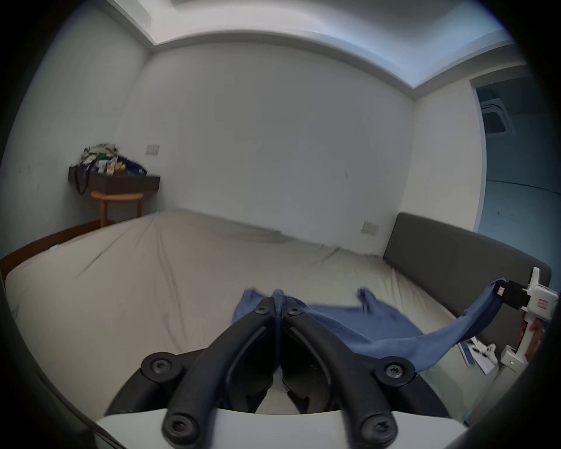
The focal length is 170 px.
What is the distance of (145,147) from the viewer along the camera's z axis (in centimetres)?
118.0

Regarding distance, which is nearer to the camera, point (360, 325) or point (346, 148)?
point (360, 325)

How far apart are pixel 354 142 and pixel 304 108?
0.520 m

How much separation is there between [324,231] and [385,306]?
0.882m

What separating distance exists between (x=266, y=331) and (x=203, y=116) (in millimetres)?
1629

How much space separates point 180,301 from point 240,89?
1.588 m

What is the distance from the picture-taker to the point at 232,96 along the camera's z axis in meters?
1.130

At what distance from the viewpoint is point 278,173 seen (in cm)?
129.2

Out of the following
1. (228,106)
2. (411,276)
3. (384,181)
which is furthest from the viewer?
(384,181)

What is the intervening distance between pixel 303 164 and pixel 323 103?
60.9 centimetres

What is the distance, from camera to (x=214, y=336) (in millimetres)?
318

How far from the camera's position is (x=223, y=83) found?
1092 millimetres

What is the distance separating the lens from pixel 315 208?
1.358m

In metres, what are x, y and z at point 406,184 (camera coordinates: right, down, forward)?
(1.246, -0.408, 1.313)

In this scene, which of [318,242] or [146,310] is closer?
[146,310]

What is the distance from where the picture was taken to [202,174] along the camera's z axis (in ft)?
4.177

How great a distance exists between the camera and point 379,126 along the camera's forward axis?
1.203 metres

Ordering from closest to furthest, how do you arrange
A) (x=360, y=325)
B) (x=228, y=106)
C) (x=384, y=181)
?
1. (x=360, y=325)
2. (x=228, y=106)
3. (x=384, y=181)

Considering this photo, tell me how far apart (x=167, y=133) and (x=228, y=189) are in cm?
86.0

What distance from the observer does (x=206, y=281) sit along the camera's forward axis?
1.711 feet

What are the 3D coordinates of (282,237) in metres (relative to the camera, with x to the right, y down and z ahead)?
(0.018, 0.094, 1.307)

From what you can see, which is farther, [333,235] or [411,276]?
[333,235]

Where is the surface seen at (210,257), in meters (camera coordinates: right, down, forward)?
(-0.309, 0.141, 0.687)
